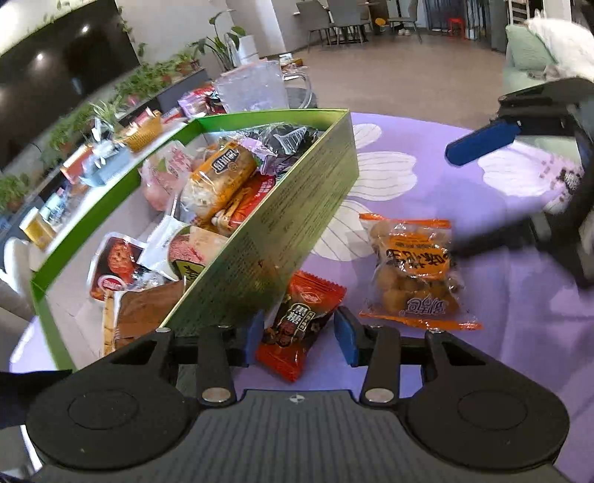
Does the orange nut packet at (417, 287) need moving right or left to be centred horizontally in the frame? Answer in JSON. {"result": "left"}
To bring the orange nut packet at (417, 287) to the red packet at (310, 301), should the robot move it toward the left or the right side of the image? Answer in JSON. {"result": "left"}
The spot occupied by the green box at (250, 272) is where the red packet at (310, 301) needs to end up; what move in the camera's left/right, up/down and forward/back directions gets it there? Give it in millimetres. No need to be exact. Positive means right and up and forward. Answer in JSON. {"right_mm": -34, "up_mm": 18, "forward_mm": -13}
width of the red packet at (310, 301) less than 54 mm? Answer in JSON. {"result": true}
